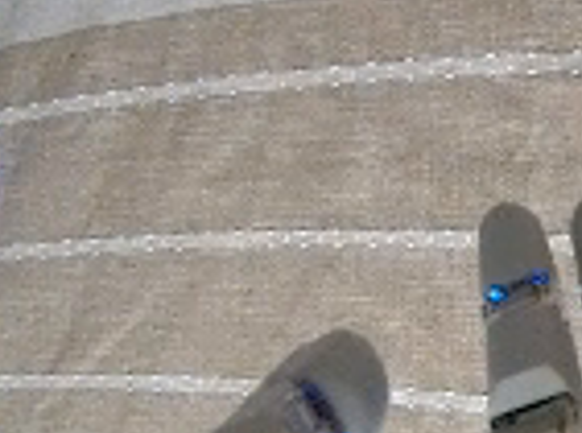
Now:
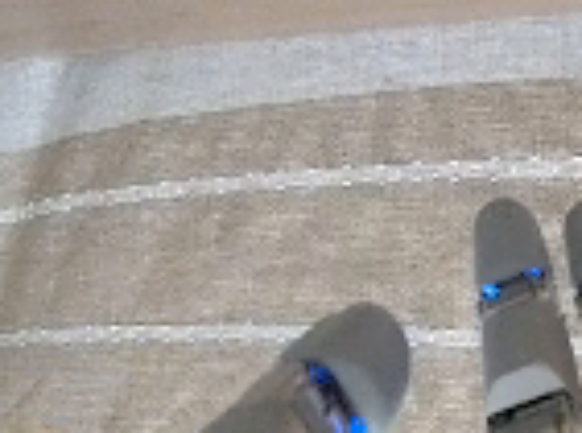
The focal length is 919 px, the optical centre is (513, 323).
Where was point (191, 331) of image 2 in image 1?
[148, 242]
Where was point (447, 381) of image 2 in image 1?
[414, 283]
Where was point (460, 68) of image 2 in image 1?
out of view
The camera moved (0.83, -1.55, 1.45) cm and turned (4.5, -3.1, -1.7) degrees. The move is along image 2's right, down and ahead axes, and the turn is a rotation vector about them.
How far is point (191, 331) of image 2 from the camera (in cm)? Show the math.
Same point in image 1: (148, 242)
Lens distortion: small, but non-square pixels can throw off triangulation
Depth by eye ≈ 75.4 cm
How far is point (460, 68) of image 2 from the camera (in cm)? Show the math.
Same point in image 1: out of view, so can't triangulate
Depth by eye ≈ 62.8 cm
